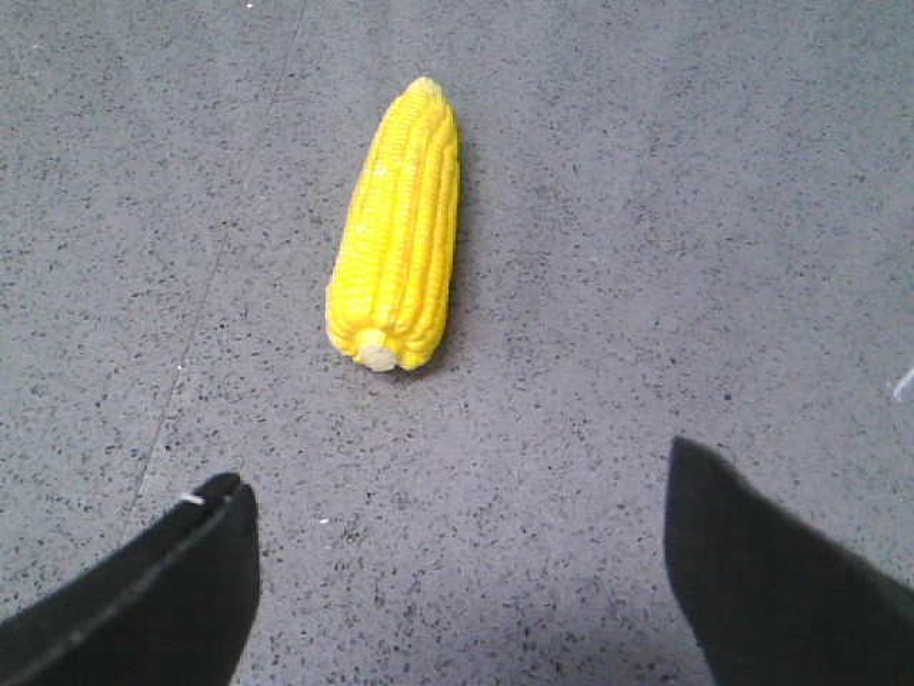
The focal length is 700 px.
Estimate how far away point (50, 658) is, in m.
0.066
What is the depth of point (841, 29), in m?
0.475
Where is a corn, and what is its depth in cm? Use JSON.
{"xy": [392, 270], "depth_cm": 28.2}
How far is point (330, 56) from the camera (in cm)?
43.9
